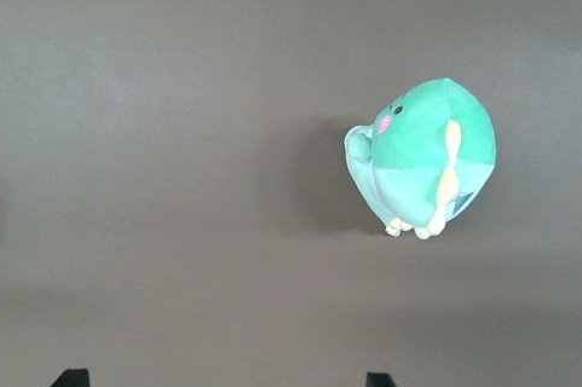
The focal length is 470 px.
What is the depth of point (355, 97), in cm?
54.6
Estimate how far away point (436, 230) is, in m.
0.413
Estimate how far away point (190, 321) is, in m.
0.591
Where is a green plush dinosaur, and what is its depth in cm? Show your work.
Position in the image: (420, 163)
Opposite edges: (391, 104), (462, 210)
Span in pixels = √((462 - 391)² + (210 - 104)²) = 128 px
True span ≈ 11.0 cm
Depth = focal length × true span / span in pixels = 470 × 11.0 / 128 = 40.4 cm
